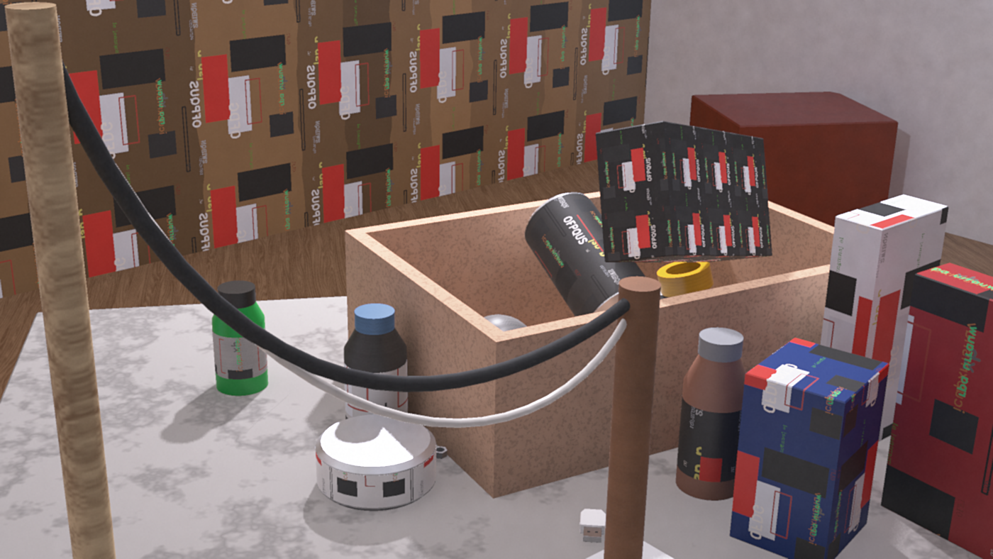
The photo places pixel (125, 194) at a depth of 442 mm.
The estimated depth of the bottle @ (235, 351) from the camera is 994 mm.
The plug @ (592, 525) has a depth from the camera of 822 mm.
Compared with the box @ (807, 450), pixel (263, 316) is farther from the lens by 238 mm.
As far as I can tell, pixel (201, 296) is 475 mm from the camera.
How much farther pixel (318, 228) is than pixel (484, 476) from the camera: 2811 mm.
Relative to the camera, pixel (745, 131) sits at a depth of 3496 mm.
